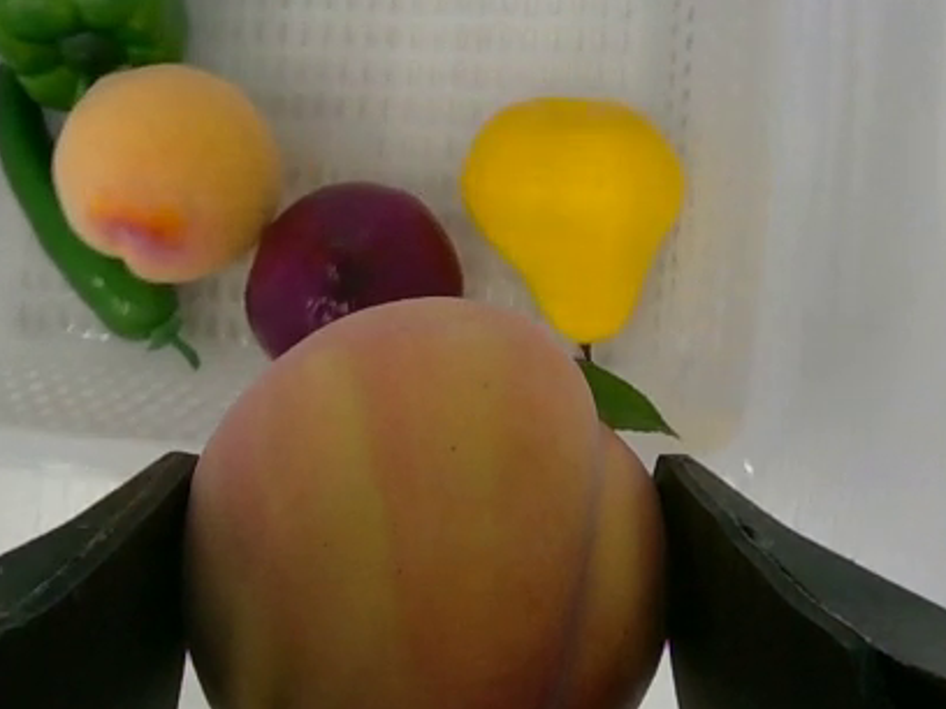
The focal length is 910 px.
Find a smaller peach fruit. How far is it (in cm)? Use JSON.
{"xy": [163, 170], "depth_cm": 30.1}
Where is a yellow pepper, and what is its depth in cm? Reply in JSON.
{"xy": [573, 209], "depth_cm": 30.0}
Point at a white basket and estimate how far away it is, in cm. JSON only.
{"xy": [736, 42], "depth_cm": 29.8}
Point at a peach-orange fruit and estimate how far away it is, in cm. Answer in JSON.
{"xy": [423, 587], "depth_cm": 10.2}
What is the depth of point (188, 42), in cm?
38.8
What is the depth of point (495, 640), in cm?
10.3
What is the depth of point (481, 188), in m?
0.315
